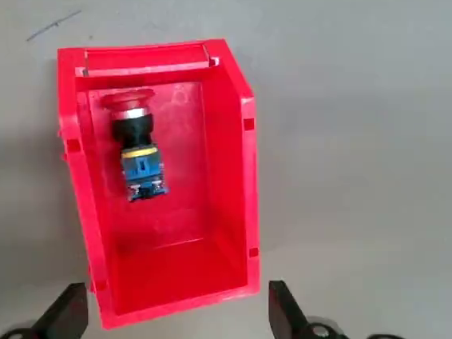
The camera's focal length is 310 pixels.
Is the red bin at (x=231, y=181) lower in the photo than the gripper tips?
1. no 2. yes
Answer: 1.
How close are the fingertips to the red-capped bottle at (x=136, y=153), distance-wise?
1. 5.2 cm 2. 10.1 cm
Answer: 2.
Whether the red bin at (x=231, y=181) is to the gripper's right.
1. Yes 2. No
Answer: 1.
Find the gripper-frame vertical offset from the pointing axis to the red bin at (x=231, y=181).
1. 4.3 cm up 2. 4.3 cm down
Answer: 1.
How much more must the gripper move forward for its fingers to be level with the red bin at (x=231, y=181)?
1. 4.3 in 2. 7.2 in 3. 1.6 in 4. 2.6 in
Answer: 4.
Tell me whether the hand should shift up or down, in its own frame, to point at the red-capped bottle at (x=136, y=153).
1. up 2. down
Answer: 1.
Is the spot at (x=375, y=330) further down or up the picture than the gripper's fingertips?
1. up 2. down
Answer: 2.
